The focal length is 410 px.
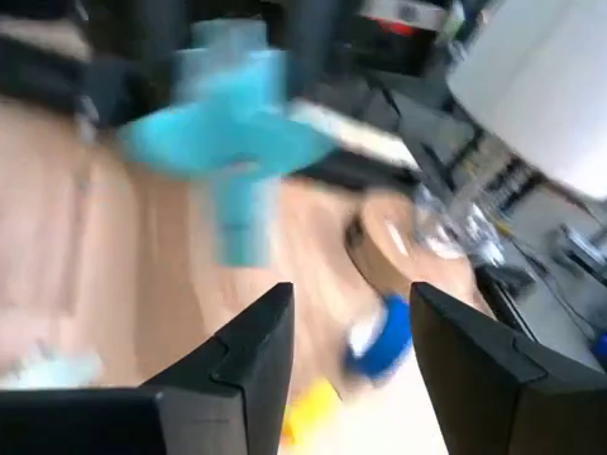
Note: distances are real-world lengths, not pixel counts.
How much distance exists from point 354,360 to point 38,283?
19.7 centimetres

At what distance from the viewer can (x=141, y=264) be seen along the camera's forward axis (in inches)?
10.75

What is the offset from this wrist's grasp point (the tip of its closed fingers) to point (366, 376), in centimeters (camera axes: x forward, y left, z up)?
(16.6, -2.7, -8.1)

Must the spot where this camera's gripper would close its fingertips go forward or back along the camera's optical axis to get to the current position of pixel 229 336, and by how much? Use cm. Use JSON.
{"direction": "back", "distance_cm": 3.4}

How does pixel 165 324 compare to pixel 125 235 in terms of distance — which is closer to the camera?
pixel 165 324

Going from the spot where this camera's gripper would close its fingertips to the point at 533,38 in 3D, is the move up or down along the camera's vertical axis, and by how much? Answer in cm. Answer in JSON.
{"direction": "up", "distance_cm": 14.0}

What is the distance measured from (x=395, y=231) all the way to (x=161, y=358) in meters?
0.244

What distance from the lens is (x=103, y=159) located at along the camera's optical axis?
0.323 metres

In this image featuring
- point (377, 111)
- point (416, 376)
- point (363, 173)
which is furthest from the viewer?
point (377, 111)

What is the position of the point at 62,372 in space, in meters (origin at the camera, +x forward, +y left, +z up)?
(0.168, 0.097, -0.058)

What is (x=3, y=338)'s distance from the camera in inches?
8.08

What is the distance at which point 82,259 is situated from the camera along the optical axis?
25.5cm

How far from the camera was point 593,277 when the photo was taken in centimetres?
302.7

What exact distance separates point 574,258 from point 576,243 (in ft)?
0.408

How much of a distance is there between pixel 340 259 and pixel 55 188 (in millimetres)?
231

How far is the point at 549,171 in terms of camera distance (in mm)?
271

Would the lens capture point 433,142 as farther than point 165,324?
Yes

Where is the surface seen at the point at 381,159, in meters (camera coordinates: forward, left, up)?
(0.546, -0.105, 0.090)

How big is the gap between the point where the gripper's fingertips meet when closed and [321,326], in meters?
0.211

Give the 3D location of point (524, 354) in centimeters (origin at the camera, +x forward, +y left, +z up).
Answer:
(6.5, -3.6, -2.1)

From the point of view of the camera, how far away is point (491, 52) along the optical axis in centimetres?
27.9

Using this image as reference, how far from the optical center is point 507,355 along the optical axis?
6.5cm

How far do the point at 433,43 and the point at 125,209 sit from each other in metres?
0.231

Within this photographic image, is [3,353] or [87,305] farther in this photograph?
[87,305]

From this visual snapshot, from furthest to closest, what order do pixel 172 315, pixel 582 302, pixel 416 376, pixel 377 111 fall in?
pixel 377 111
pixel 582 302
pixel 416 376
pixel 172 315

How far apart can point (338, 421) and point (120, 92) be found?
11.90 inches

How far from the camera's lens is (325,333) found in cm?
30.8
